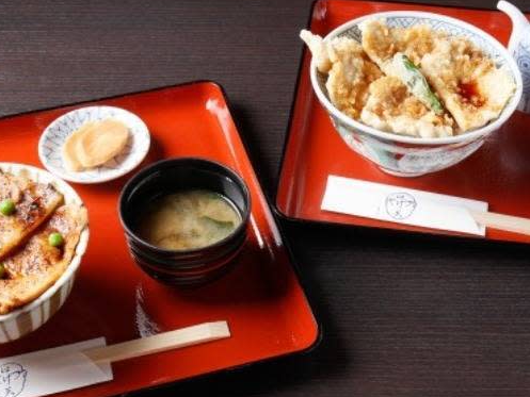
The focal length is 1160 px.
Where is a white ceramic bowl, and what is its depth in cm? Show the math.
Location: (416, 147)
Edges: (354, 149), (499, 43)
Size in the image = sqrt((499 - 354)^2 + (149 - 43)^2) = 180 px
True size: about 14.1 cm
Distance from the camera = focal length * true size / size in the image = 1160 * 14.1 / 180 = 90.9 cm
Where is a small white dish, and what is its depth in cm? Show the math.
Location: (79, 120)
Edges: (37, 148), (150, 139)
Size in the image = sqrt((150 - 37)^2 + (148 - 139)^2) = 113 px
True size: about 9.5 cm
Distance from the camera = focal length * true size / size in the image = 1160 * 9.5 / 113 = 97.5 cm
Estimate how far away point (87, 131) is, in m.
0.971
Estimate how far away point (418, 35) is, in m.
0.961
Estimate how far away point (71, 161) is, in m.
0.953
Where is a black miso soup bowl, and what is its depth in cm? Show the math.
Location: (175, 183)
Edges: (176, 158), (191, 284)
Size in the image = sqrt((191 - 176)^2 + (284 - 158)^2) = 127 px
True size: about 9.6 cm
Distance from the camera = focal length * true size / size in the image = 1160 * 9.6 / 127 = 87.7 cm
